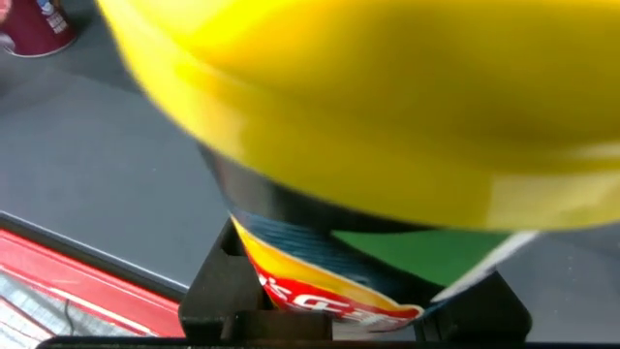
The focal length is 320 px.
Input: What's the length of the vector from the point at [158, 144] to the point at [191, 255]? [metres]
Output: About 0.106 meters, straight-line.
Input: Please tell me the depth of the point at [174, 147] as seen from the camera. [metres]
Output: Its depth is about 0.271 meters.
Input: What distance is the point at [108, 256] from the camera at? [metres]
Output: Around 0.214 meters.
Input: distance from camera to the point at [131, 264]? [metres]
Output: Depth: 0.212 meters.
